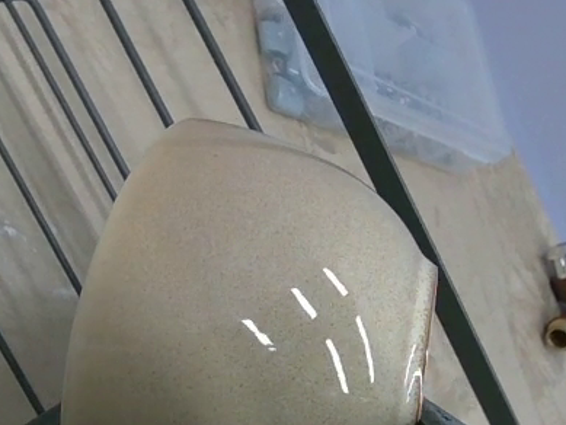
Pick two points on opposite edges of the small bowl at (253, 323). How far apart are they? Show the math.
Physical size ≈ 6.5 cm
Edge pixels: (71, 333), (421, 394)
Size in the image = sqrt((421 - 71)^2 + (394 - 333)^2) = 355 px
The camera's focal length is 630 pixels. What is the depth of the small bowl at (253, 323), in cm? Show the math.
Depth = focal length * physical size / size in the image = 630 * 6.5 / 355 = 11.5 cm
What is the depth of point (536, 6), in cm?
54.1
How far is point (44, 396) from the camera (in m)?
0.214
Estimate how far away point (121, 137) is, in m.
0.271
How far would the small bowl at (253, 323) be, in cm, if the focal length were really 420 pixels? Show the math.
Depth = focal length * physical size / size in the image = 420 * 6.5 / 355 = 7.7 cm
